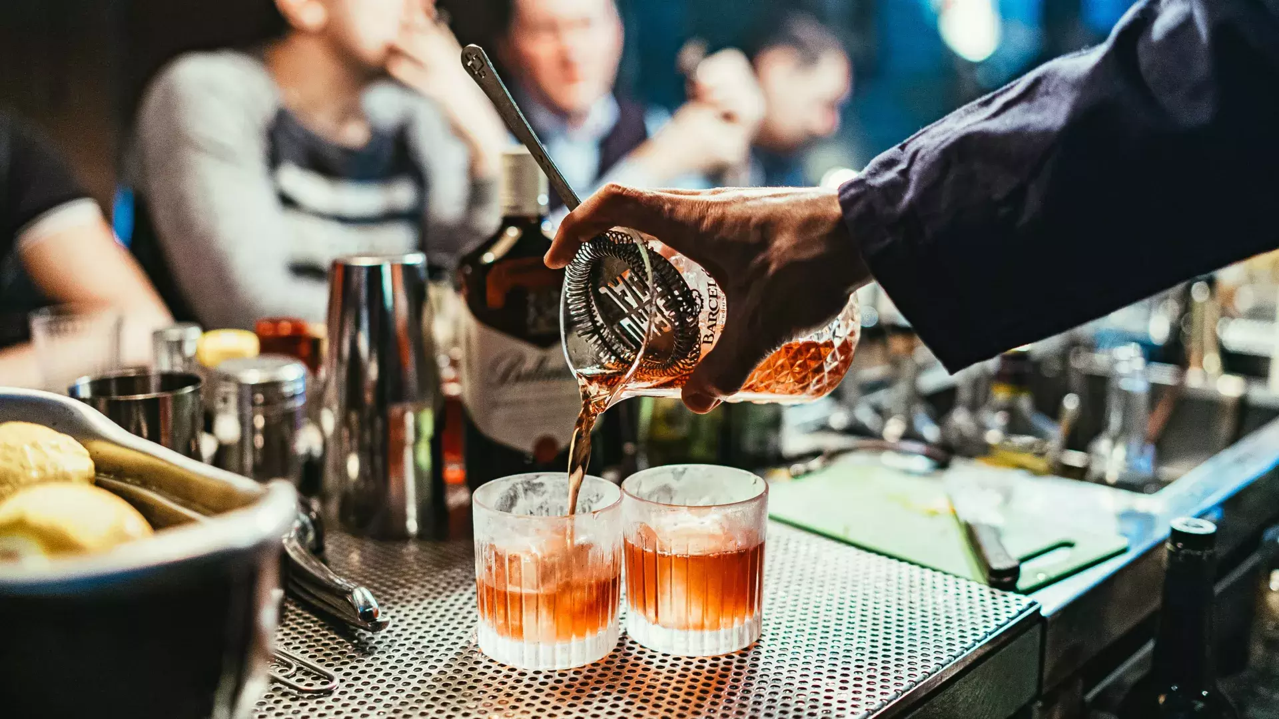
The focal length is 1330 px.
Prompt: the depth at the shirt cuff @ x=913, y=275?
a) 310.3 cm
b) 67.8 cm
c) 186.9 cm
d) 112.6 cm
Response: b) 67.8 cm

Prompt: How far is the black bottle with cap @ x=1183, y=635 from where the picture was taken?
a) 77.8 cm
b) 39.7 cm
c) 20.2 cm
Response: a) 77.8 cm

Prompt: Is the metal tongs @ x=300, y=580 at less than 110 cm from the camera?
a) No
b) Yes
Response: b) Yes

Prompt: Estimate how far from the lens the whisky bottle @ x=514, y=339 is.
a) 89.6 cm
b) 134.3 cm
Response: a) 89.6 cm

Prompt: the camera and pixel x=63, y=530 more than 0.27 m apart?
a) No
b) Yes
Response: b) Yes

